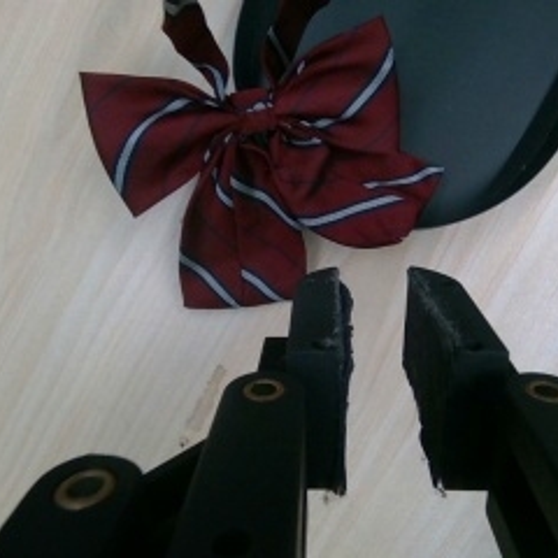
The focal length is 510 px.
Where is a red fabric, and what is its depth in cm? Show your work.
Position in the image: (294, 156)
Edge pixels: (126, 203), (394, 64)
Span in pixels = √((394 - 126)² + (203 - 64)²) = 302 px
True span ≈ 12.7 cm
Depth = focal length × true span / span in pixels = 510 × 12.7 / 302 = 21.4 cm
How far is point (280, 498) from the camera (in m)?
0.053
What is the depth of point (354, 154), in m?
0.228
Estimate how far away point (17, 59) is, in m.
0.262
